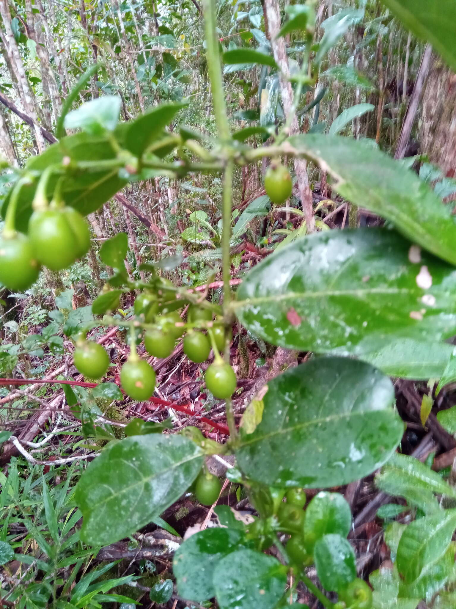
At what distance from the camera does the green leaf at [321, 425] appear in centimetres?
13.7
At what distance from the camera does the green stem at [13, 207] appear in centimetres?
10.7
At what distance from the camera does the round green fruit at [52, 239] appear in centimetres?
10.6
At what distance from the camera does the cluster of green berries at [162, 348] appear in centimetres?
14.3
